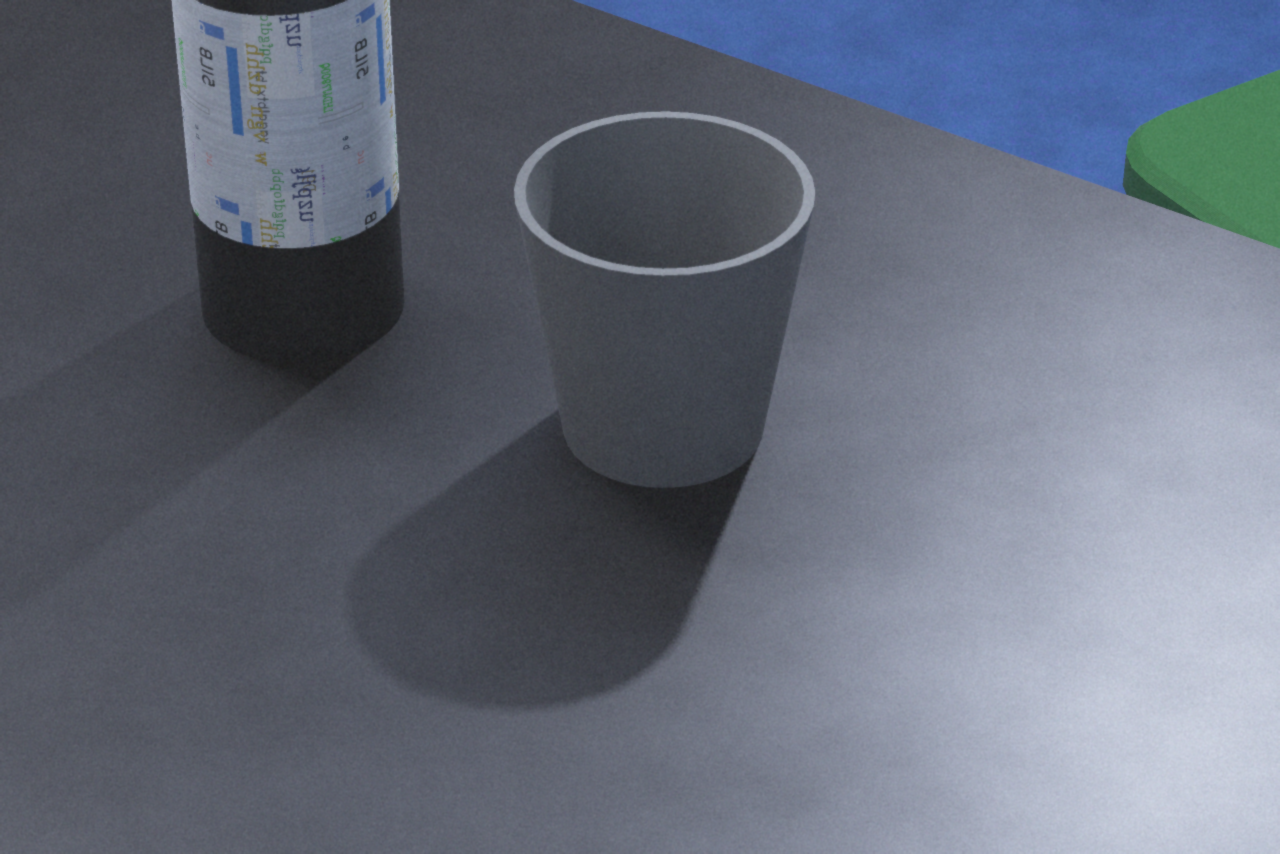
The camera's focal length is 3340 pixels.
> Which is more close to camera, the cup at <656, 334> or the surface at <171, 81>?
cup at <656, 334>
> I'd like the distance from the camera to the surface at <806, 267>. Give it in millimetres. Digits only.
1008
> Between the cup at <656, 334> and the surface at <171, 81>, how far is it (millimetres)? Digits only.
281
> Please tell me the depth of the surface at <78, 193> as seen from the camera. Give it in millimetres. Digits only.
1041
> At what distance from the camera does the surface at <711, 139> appear (millimetres)? Digits only.
927
> At what distance from the camera does the surface at <673, 389> appear (millimetres)? Digits only.
895
> How much distance lies between the surface at <290, 191> and the surface at <715, 245>, point to point (millimetres)? Digits only.
120
